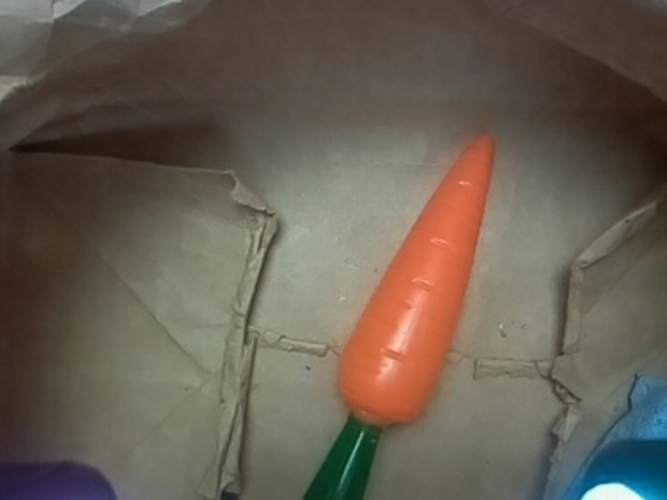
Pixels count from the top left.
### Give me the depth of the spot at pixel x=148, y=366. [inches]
7.5 inches.

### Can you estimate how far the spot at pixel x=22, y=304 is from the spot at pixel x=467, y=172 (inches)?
6.0 inches.

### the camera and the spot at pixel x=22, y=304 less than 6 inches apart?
No.

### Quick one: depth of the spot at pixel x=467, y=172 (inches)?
7.3 inches.

